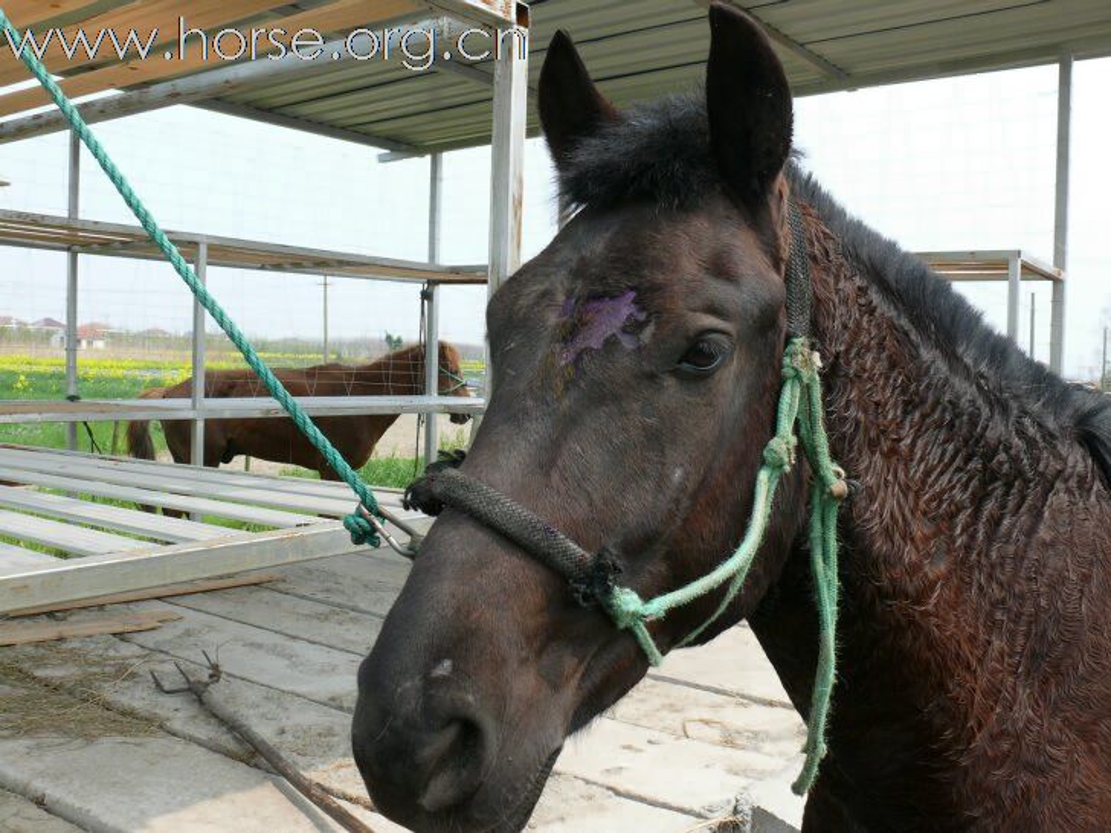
Query: If I'm looking through this camera, how far away is the metal beam @ (505, 173)? Round it.
Result: 272 cm
